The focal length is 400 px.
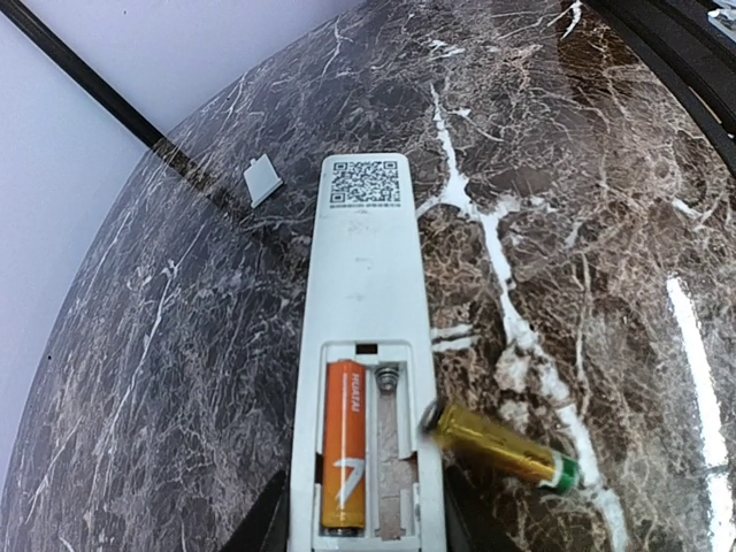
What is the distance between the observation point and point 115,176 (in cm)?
64.3

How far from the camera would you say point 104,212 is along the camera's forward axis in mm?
609

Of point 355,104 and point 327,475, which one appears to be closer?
point 327,475

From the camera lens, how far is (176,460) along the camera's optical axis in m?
0.171

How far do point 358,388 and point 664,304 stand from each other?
9.3 centimetres

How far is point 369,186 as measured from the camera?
14.3cm

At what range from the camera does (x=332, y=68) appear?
0.330m

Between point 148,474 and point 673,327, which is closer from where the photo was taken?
point 673,327

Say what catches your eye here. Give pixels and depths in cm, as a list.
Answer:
- remote control (368, 265): 11.9 cm
- loose battery (497, 443): 8.1 cm
- QR code (367, 183): 14.4 cm

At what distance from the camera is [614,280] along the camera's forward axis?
106 millimetres

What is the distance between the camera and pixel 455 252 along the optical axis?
147 mm

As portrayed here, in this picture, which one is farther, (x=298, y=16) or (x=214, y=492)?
(x=298, y=16)

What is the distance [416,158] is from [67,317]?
496 mm

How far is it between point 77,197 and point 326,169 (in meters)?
0.643

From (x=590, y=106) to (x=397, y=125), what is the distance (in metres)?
0.109

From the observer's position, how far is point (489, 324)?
0.124 meters

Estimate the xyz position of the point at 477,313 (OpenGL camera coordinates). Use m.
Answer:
(0.040, -0.012, -0.129)

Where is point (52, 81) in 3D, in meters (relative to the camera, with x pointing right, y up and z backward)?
(-0.589, 0.377, -0.533)
